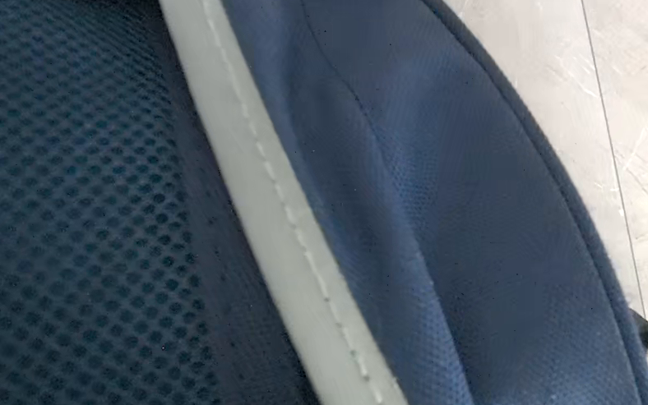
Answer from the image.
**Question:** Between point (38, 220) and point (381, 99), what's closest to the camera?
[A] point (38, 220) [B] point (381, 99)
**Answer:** A

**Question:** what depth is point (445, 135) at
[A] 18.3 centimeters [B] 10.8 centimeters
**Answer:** B

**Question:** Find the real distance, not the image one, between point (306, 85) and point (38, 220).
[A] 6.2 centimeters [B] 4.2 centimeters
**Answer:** B

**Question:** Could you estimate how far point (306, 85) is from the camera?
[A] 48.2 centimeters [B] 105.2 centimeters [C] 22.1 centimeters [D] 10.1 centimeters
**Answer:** D

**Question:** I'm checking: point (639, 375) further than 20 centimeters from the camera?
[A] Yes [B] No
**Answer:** B

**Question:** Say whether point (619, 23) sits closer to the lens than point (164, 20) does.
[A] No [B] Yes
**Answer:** A

